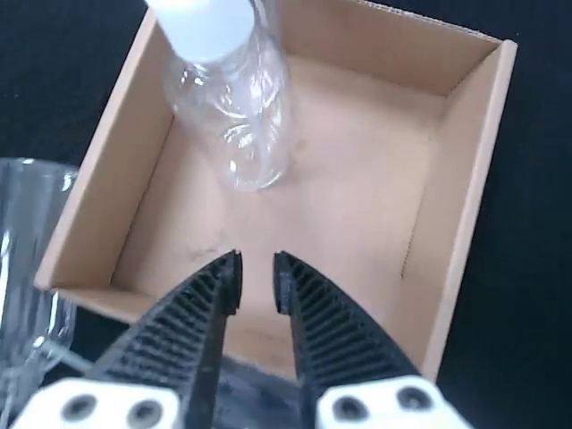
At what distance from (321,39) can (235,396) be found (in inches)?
7.08

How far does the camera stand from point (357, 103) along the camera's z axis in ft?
0.71

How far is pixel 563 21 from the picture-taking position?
222mm

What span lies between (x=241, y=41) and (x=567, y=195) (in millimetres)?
190

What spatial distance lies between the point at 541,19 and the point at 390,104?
3.89 inches

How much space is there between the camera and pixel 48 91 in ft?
0.72

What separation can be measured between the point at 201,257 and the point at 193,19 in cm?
12.9

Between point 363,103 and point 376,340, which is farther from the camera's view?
point 363,103

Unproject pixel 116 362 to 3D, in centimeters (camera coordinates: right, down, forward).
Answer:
(-3.4, 3.2, 8.4)

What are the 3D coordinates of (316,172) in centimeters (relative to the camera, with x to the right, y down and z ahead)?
(1.9, -1.9, 21.1)

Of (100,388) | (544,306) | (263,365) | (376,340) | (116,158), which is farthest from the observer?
(544,306)

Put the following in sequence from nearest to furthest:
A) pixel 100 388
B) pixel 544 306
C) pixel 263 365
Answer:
pixel 100 388 < pixel 263 365 < pixel 544 306

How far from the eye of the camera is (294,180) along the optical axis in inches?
8.30

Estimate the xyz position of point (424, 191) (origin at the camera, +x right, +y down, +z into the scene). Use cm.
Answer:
(7.3, -0.9, 20.4)

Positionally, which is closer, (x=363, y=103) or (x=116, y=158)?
(x=116, y=158)

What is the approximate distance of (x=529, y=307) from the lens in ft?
0.67

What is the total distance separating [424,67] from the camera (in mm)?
201

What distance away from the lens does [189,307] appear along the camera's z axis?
10.2cm

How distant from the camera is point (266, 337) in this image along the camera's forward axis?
197mm

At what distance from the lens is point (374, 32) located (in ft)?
0.62

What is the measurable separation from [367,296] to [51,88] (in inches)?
7.92

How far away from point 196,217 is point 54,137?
0.09 metres

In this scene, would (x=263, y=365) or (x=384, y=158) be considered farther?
(x=384, y=158)
